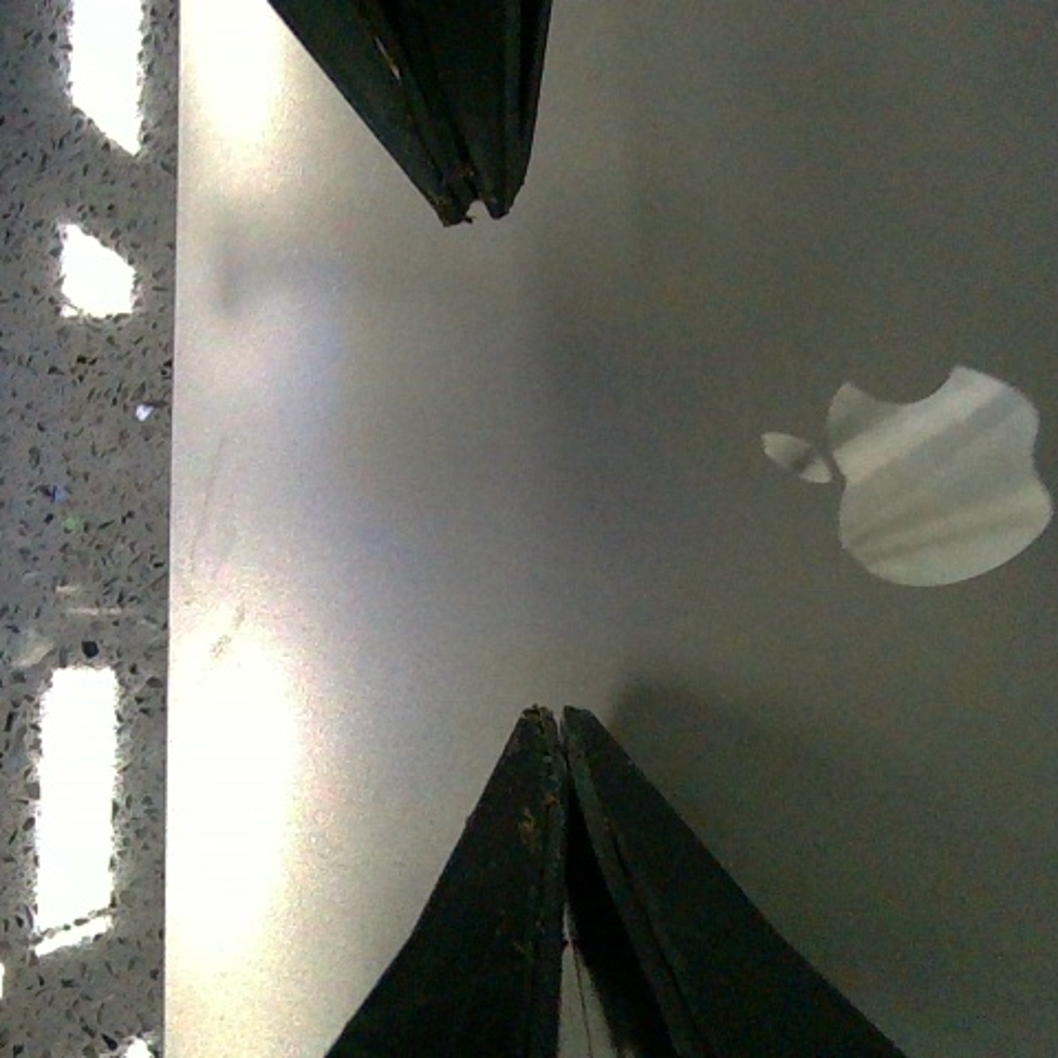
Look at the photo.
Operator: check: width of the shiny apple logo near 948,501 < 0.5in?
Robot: no
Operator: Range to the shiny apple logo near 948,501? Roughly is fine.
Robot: approx. 11cm
